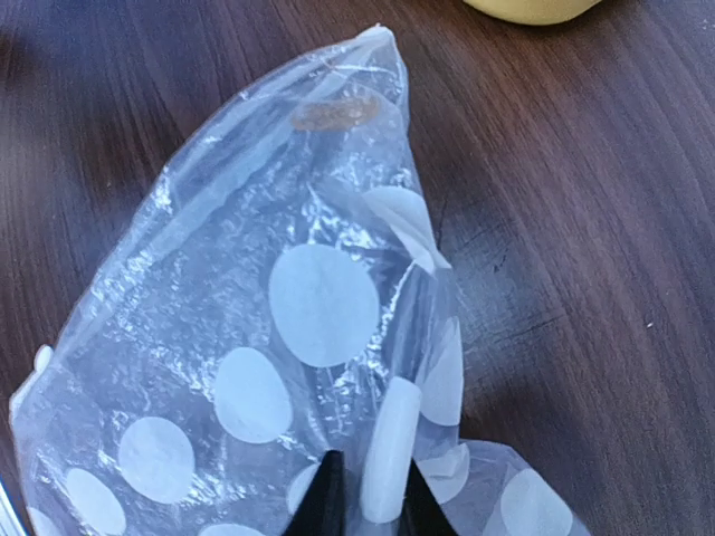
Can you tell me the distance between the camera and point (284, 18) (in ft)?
0.486

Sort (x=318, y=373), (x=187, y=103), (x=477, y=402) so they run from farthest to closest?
1. (x=187, y=103)
2. (x=477, y=402)
3. (x=318, y=373)

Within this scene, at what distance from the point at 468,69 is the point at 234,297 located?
12.5 cm

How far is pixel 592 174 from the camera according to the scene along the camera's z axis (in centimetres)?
12.8

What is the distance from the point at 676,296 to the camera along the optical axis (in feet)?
0.392

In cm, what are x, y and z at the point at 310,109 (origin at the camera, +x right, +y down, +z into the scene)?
(-1.8, -5.3, 12.1)

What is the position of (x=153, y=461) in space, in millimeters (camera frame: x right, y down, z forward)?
(-70, 65, 101)

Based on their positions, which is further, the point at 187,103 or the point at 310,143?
the point at 187,103

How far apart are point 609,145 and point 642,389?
100 millimetres

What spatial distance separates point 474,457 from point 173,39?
0.767 ft

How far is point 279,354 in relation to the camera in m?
0.110

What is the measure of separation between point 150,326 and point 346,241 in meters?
0.080

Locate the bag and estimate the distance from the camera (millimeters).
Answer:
[279, 335], 111 millimeters

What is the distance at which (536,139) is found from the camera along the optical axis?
0.431 feet

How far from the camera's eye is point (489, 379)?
12.7cm

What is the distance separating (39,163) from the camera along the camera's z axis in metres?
0.162

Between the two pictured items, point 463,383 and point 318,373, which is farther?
point 463,383

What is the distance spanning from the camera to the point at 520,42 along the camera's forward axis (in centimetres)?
13.5
